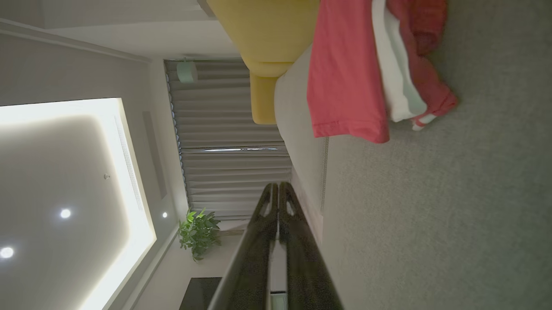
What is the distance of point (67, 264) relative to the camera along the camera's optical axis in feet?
6.84

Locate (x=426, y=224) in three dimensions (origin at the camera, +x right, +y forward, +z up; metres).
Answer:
(0.108, 0.150, -0.038)

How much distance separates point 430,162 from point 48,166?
2.87 metres

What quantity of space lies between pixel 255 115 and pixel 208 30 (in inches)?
45.52

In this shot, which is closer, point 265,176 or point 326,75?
point 326,75

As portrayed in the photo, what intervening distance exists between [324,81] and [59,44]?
2860 mm

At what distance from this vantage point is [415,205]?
159mm

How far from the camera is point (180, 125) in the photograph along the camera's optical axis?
11.990 ft

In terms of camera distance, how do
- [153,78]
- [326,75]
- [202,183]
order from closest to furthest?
[326,75]
[153,78]
[202,183]

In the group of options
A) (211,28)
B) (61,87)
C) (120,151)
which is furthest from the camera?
(120,151)

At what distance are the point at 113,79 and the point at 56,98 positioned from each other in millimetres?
852

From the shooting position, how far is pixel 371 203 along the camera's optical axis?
0.22 meters

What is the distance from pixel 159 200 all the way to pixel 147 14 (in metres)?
2.97

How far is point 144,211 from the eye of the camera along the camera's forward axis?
3266 millimetres

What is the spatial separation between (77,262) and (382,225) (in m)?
3.14

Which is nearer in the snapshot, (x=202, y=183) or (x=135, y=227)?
(x=135, y=227)

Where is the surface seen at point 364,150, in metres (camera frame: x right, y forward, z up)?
(0.098, 0.236, 0.025)

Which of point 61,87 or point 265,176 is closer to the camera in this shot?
point 61,87

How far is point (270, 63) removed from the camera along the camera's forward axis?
1.52 meters

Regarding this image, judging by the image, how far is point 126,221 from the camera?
2.97 m

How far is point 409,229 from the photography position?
0.17 metres

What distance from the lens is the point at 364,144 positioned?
23.6cm

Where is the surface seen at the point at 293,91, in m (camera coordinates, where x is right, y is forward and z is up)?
(0.075, 0.916, 0.349)
